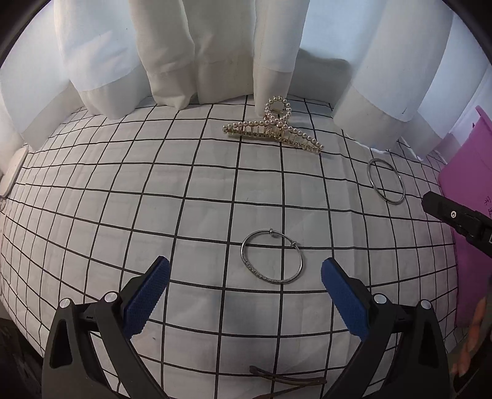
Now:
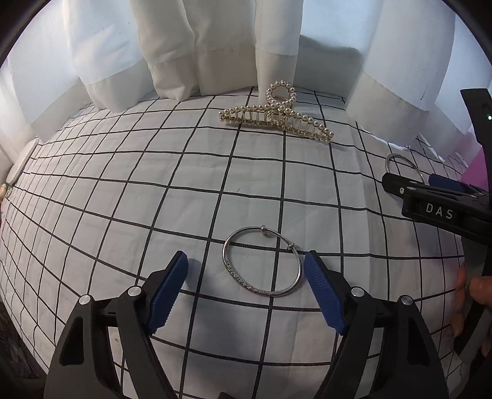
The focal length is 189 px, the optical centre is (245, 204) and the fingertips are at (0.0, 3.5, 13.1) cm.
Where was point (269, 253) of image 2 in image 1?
[277, 250]
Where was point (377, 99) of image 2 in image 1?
[363, 112]
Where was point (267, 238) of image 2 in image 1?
[274, 238]
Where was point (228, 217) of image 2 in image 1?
[241, 223]
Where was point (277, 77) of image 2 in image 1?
[274, 91]
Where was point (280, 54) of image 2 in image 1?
[279, 71]
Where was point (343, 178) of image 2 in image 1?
[331, 184]
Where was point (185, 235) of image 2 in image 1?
[208, 240]
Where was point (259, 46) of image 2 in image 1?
[258, 62]
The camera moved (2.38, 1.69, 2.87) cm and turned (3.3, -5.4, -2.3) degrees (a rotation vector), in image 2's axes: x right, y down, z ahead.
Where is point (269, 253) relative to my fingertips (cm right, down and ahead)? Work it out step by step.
Match in image 1: (277, 250)
Lens distortion: small
Corrected for the turn = (277, 250) rotated by (-3.3, 5.4, 2.3) degrees = (294, 264)
Disparity in x = 294 − 269 = 25 px
Pixels from centre = 294 − 245 = 49 px
Depth = (focal length × move right − pixels from centre × move ahead) ÷ disparity = (189 × 2.38 − 49 × 2.87) ÷ 25 = (449.82 − 140.63) ÷ 25 = 309.19 ÷ 25 = 12.4 cm
Right of the camera ≈ 1.7 cm
Down from the camera ≈ 3.4 cm
From the fingertips = (right, down, depth) − fingertips = (1.7, 3.4, 12.4) − (0.0, 3.5, 13.1) = (1.7, -0.1, -0.7) cm
Is that point where the fingertips would close? yes
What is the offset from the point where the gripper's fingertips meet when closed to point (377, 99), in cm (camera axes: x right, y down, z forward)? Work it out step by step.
Match in image 1: (363, 112)
Lens distortion: too large to triangulate
Depth by eye ≈ 14.9 cm
Right of the camera ≈ 14.9 cm
Down from the camera ≈ -11.9 cm
From the fingertips = (right, down, depth) − fingertips = (14.9, -11.9, 14.9) − (0.0, 3.5, 13.1) = (14.9, -15.4, 1.8) cm
Is that point where the fingertips would close? no
